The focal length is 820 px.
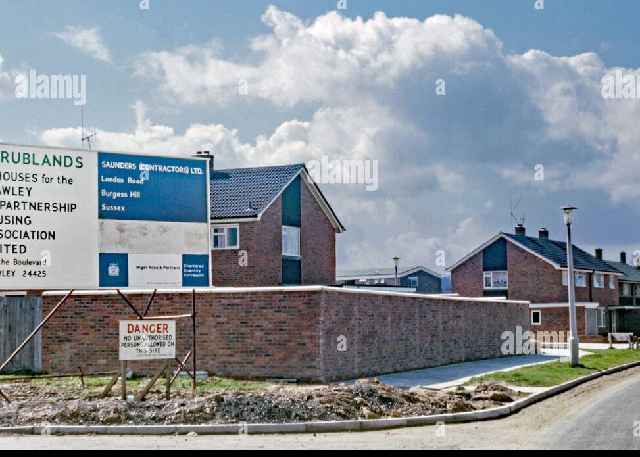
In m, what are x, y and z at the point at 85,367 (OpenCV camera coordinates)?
(-6.10, 3.61, 21.61)

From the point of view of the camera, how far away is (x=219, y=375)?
20.5 m

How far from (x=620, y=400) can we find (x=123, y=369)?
1072cm

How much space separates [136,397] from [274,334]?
17.1 ft

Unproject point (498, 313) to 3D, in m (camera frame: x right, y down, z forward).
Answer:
(7.27, 3.46, 33.27)

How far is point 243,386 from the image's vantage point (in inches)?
723

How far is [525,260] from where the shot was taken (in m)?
59.5

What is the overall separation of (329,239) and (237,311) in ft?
67.9

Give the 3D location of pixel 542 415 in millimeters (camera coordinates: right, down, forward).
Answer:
(4330, 3637, 15925)

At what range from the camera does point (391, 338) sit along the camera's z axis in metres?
23.6

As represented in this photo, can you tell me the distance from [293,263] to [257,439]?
2454cm

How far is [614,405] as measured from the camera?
1713cm

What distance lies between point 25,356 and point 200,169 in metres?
8.21

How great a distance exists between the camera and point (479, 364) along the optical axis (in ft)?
92.3

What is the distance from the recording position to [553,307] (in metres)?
56.9

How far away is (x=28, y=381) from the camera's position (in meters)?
19.4

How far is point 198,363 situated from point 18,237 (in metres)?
5.93

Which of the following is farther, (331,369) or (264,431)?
(331,369)

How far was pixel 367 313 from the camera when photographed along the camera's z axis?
2221 centimetres
